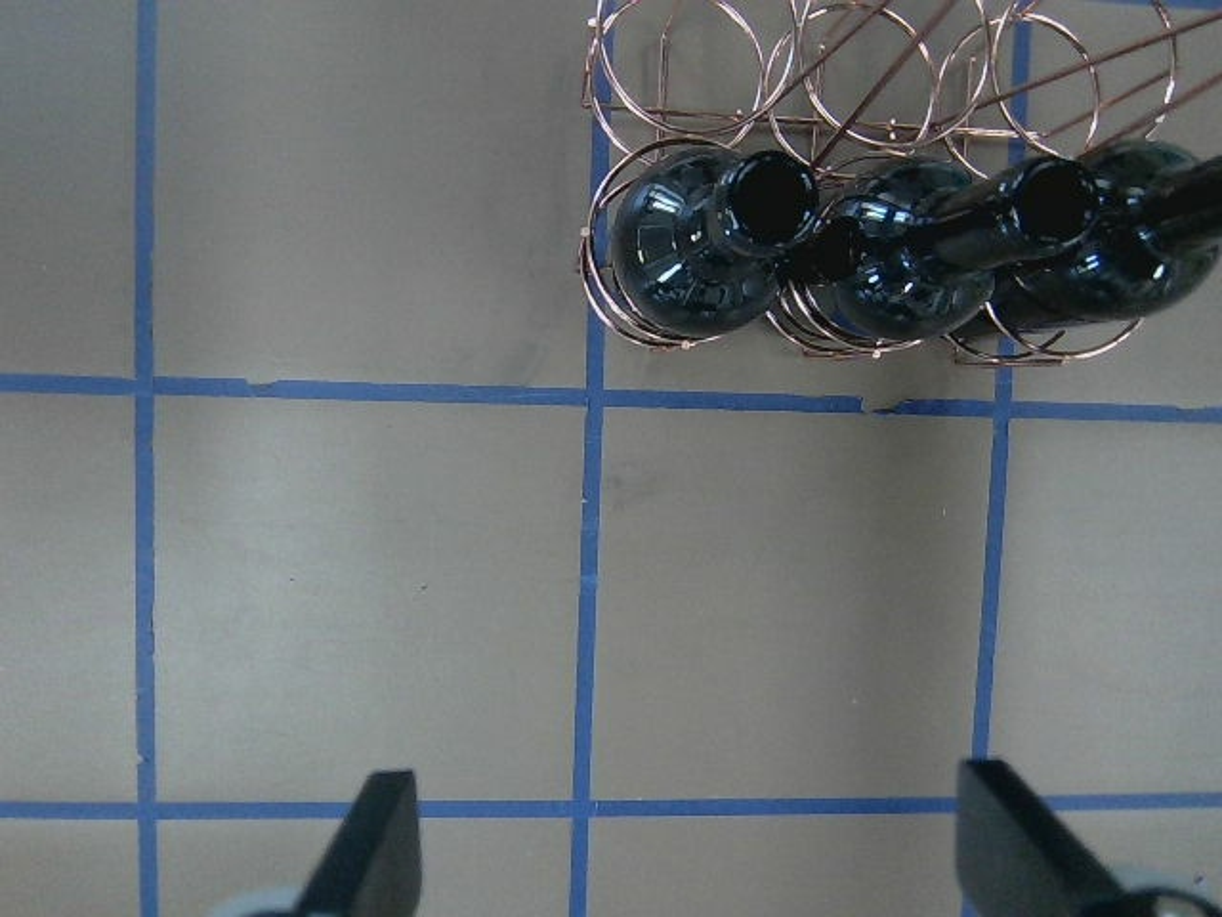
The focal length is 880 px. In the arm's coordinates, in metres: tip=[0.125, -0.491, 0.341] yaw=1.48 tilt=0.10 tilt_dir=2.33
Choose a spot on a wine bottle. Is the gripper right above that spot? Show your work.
Wine bottle: pixel (909, 276)
Spot straight below the gripper: (599, 550)
Gap right in the picture ≈ 0.106 m
Gap up in the picture ≈ 0.120 m
Picture right, in the arm's axes = (cos(yaw), sin(yaw)) = (cos(1.48), sin(1.48)) = (0.091, 0.996)
Picture up, in the arm's axes = (-sin(yaw), cos(yaw)) = (-0.996, 0.091)
Move = gap right * picture right + gap up * picture up = 0.106 * (0.091, 0.996) + 0.120 * (-0.996, 0.091) = (-0.110, 0.116) m
Goal = tip + move = (0.125, -0.491) + (-0.110, 0.116) = (0.015, -0.375) m
Distance to move = sqrt((-0.110)^2 + 0.116^2) = 0.160 m
Lined up (within 0.02 m)? 0.160 >= 0.02, so no
